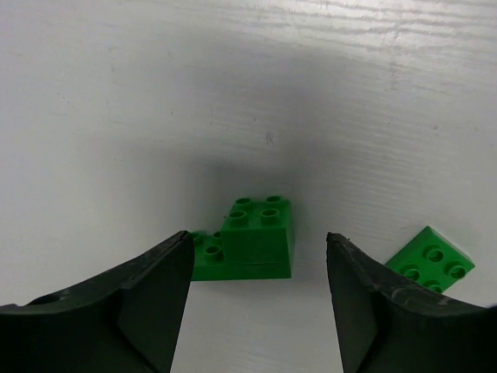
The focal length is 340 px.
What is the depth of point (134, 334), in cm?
8.8
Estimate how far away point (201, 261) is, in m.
0.175
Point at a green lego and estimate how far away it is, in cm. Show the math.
Location: (428, 259)
Endpoints: (408, 243), (450, 285)
Size in pixels = √((450 − 408)² + (285 − 243)²) = 59 px
Physical size ≈ 3.3 cm
Distance = focal length × physical size / size in pixels = 340 × 3.3 / 59 = 19.0 cm
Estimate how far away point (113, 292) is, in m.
0.080
